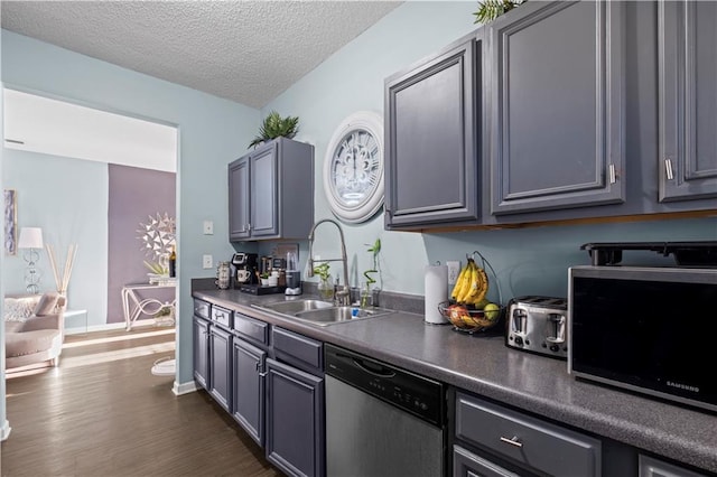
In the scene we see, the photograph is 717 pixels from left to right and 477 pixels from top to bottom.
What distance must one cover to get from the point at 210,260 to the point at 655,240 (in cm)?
310

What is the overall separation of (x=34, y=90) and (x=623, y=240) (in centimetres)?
355

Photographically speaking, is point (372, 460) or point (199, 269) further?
point (199, 269)

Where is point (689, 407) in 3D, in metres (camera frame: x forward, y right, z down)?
(0.73, 0.72, 0.36)

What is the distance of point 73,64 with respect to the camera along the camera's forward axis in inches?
98.8

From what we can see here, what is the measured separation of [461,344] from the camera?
125 centimetres

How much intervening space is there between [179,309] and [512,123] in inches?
115

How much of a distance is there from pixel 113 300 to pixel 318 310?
16.1 ft

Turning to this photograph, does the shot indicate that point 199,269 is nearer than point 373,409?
No

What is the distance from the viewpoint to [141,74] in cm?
281

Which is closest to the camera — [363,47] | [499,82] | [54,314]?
[499,82]

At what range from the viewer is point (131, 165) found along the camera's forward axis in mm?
5512

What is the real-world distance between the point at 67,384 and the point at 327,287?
2780mm

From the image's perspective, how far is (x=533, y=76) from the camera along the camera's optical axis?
1.11 meters

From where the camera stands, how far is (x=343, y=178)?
2.37 metres

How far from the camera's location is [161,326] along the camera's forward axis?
18.3ft

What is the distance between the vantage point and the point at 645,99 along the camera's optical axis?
892 mm

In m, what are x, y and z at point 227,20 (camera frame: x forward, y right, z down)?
(2.14, -0.83, -1.38)

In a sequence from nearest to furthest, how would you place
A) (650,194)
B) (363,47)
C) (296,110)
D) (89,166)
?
(650,194) → (363,47) → (296,110) → (89,166)

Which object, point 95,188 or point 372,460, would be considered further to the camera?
point 95,188

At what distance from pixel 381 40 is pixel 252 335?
1.99 m

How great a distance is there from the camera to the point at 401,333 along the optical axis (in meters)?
1.44

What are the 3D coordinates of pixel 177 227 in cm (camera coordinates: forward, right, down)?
(296, -158, -9)
